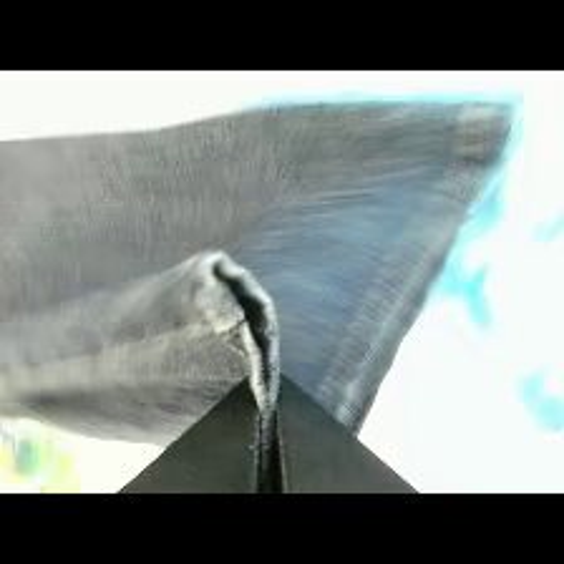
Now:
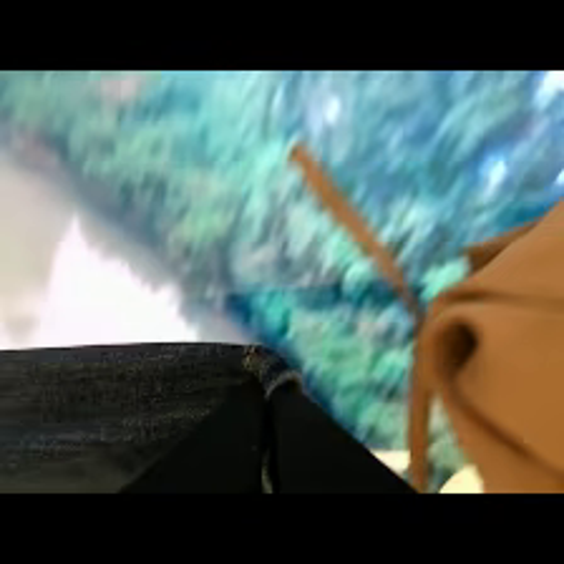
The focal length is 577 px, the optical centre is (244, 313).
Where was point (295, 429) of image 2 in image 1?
on the gripper
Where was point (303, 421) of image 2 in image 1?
on the gripper
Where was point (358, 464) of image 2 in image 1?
on the gripper
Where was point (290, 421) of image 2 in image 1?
on the gripper
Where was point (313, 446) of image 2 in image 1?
on the gripper
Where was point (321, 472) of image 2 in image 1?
on the gripper
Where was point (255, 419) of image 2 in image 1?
on the gripper
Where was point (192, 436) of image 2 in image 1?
on the gripper
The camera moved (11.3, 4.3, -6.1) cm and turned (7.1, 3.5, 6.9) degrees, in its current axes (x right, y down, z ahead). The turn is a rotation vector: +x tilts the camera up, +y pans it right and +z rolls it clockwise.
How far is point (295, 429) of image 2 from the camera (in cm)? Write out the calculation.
Match in image 1: it moves with the camera, so can't triangulate
Depth ≈ 12.6 cm
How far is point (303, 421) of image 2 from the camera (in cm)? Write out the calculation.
Match in image 1: it moves with the camera, so can't triangulate
Depth ≈ 13.0 cm
